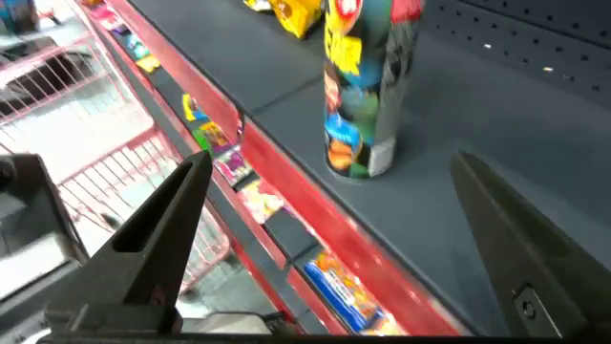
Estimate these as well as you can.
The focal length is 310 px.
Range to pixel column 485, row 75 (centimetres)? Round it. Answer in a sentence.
Seen from the camera, pixel column 485, row 75 lies at a depth of 36 centimetres.
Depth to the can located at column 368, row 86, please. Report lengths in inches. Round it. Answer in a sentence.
Relative to the camera, the can located at column 368, row 86 sits at a depth of 8 inches.
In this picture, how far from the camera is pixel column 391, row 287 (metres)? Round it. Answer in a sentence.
Pixel column 391, row 287 is at a depth of 0.23 metres.
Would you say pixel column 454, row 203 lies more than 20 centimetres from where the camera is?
Yes.
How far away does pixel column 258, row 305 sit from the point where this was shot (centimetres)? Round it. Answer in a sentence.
Pixel column 258, row 305 has a depth from the camera of 112 centimetres.
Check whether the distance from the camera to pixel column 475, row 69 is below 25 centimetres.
No.
